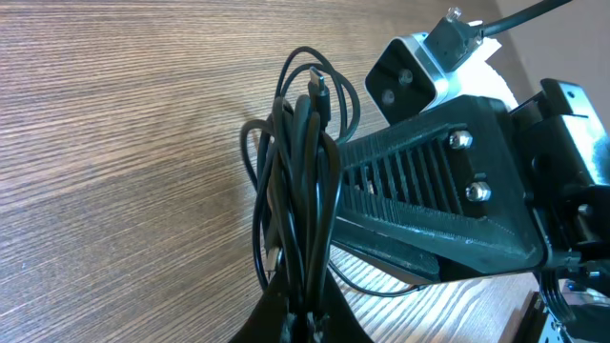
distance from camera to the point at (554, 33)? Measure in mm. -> 655 mm
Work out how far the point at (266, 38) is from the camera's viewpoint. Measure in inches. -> 10.8 in
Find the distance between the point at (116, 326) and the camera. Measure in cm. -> 16.5 cm
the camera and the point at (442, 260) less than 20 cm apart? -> Yes
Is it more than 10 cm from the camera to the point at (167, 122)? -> Yes
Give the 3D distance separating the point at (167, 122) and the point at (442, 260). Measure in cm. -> 18.4 cm
